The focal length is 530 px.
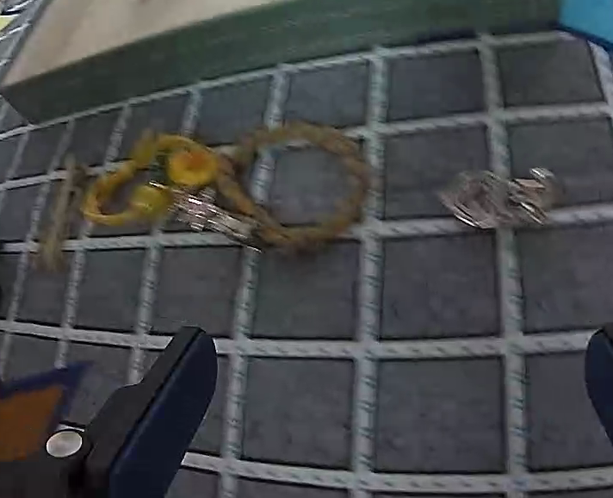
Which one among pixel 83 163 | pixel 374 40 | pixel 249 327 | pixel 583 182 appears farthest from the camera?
pixel 83 163

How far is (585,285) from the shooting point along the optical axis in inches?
5.37

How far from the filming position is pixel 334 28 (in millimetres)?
194

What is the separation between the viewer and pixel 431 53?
0.626 feet

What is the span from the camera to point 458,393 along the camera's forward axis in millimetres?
140

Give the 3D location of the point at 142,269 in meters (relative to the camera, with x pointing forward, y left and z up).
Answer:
(0.200, 0.064, -0.009)

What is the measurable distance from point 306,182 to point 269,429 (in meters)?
0.086

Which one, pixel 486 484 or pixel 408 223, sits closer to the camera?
pixel 486 484

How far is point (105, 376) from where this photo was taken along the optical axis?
0.615 feet

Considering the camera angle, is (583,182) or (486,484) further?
(583,182)

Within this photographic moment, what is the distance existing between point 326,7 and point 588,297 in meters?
0.138

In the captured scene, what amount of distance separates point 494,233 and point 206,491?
0.122 m

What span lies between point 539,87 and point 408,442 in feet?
0.415

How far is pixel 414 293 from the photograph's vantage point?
0.512ft

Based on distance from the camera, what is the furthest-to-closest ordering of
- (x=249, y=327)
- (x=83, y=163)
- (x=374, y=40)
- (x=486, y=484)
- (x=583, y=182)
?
(x=83, y=163)
(x=374, y=40)
(x=249, y=327)
(x=583, y=182)
(x=486, y=484)

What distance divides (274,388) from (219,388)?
0.020 metres

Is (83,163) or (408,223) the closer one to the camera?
(408,223)

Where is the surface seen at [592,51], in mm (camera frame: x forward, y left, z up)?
(164, -104, 72)

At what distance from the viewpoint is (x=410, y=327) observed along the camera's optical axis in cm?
15.3

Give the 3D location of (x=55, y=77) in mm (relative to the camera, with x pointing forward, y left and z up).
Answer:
(236, 130, 81)

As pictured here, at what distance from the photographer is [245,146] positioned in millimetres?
204

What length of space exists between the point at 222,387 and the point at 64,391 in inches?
2.98

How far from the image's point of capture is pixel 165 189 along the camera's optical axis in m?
0.196
